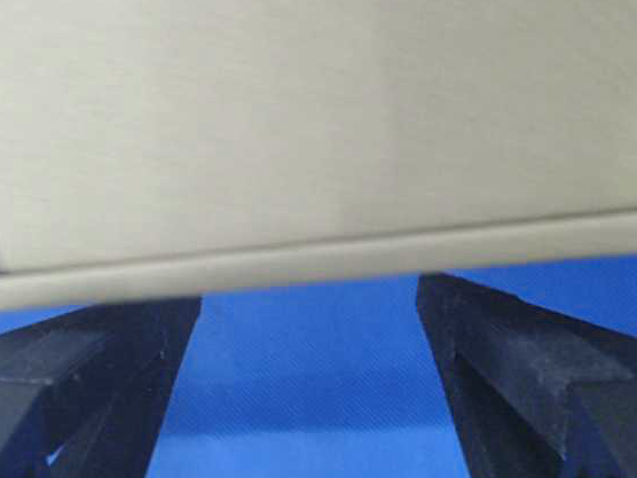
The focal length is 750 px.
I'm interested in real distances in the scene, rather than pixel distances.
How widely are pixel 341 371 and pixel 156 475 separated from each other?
71mm

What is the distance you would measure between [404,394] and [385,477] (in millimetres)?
29

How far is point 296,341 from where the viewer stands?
24.9 centimetres

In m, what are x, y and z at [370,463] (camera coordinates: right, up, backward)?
(0.018, -0.077, -0.253)

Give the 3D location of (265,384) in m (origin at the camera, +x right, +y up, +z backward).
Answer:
(-0.018, -0.049, -0.249)

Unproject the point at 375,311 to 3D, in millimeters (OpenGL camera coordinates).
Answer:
(19, -24, -250)

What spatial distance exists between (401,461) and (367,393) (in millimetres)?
26

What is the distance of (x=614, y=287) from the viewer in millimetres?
258

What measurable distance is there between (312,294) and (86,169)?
153 mm

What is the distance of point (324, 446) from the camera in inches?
9.89

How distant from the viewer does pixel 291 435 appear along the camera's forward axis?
25.0 cm

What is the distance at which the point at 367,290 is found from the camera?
0.250m

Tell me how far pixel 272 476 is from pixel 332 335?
0.172 ft

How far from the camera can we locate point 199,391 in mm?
247

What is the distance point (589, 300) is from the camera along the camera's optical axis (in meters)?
0.258

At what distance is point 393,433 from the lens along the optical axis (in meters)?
0.253

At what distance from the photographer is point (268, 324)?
9.75 inches

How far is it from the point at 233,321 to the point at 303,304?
0.024 metres
